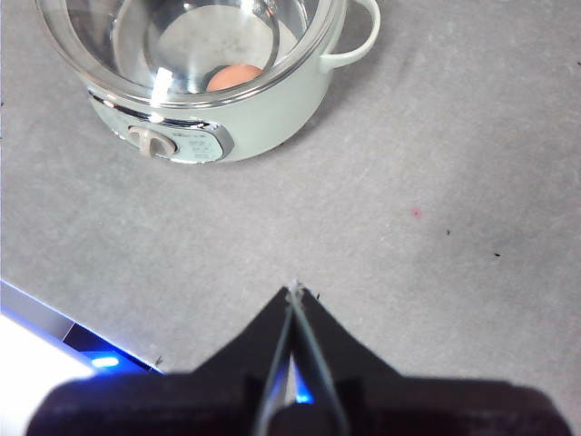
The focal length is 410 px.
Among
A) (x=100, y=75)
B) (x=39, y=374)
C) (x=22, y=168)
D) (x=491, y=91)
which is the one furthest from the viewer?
(x=491, y=91)

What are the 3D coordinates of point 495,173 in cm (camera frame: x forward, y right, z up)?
(43.2, 20.7, 4.5)

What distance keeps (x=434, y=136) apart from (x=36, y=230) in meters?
0.420

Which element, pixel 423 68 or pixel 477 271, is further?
pixel 423 68

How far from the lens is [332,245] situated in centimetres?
41.4

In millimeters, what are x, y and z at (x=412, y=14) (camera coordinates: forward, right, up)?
(469, 131, 231)

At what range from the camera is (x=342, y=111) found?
1.455 feet

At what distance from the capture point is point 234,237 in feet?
1.360

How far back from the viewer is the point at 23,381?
0.386m

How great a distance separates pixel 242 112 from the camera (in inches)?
12.52

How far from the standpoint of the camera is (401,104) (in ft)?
1.464

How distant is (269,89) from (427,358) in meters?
0.287

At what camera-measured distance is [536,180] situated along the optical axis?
16.98 inches

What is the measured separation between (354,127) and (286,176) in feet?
0.300

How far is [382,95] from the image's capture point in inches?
17.64

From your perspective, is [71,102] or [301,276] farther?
[71,102]

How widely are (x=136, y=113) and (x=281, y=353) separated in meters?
0.271

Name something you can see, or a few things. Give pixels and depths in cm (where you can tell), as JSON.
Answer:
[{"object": "reddish-brown egg", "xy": [234, 76], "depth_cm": 35.3}, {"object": "lid", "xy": [119, 46], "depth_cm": 39.5}, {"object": "blue light", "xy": [101, 362]}, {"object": "pot", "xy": [264, 104], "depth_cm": 32.0}]
